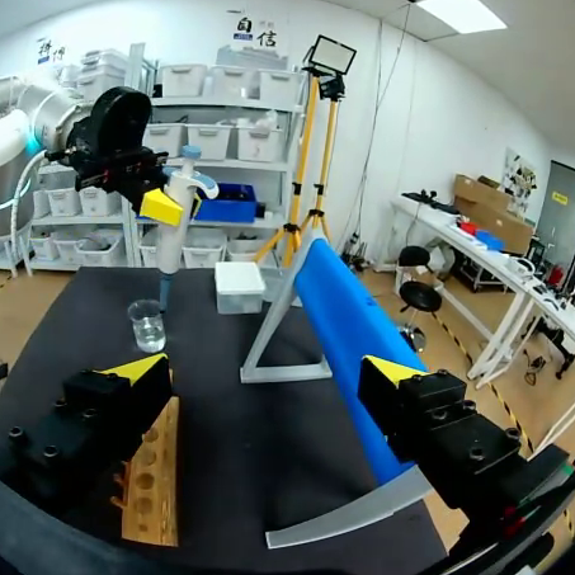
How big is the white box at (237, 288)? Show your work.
True span ≈ 10.5 cm
Opposite edges: (216, 288), (264, 288)
Apparent span = 264 − 216 = 48 px
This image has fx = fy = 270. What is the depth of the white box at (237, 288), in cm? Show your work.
Distance = focal length × true span / apparent span = 270 × 10.5 / 48 = 59.1 cm
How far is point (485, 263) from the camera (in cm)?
127.1
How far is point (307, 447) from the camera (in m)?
0.323
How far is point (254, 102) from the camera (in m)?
1.503
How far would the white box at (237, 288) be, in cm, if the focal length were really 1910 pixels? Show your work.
Distance = focal length × true span / apparent span = 1910 × 10.5 / 48 = 417.8 cm
